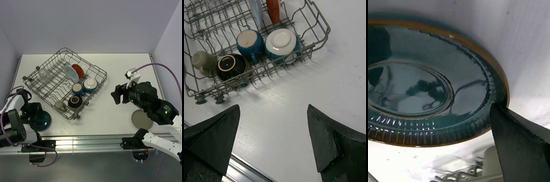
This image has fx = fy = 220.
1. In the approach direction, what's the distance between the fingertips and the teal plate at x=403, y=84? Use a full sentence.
Depth-wise, along the approach, the teal plate at x=403, y=84 lies in front of the fingers by 0.3 in.
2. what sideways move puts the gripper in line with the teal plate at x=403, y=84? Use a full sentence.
The lateral offset of the teal plate at x=403, y=84 from the gripper fingertips is 0.6 in left.
